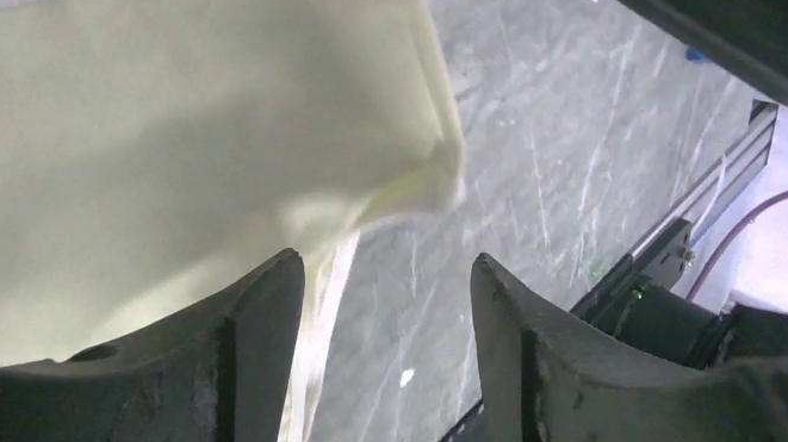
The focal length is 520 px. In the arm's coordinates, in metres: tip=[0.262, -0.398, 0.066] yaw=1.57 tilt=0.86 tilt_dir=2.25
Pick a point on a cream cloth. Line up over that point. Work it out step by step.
Cream cloth: pixel (171, 126)
Where the gripper would land: (319, 220)
Error right in the image ≈ -0.039 m
Error up in the image ≈ 0.037 m
Image right, in the arm's axes = (cos(yaw), sin(yaw)) = (cos(1.57), sin(1.57)) = (0.001, 1.000)
Image up, in the arm's axes = (-sin(yaw), cos(yaw)) = (-1.000, 0.001)
Move = error right × image right + error up × image up = -0.039 × (0.001, 1.000) + 0.037 × (-1.000, 0.001) = (-0.037, -0.039) m
New position = tip + move = (0.262, -0.398) + (-0.037, -0.039) = (0.225, -0.437) m
Length of the move = √((-0.037)² + (-0.039)²) = 0.054 m
Lined up already (within 0.02 m)? 0.054 ≥ 0.02, so no
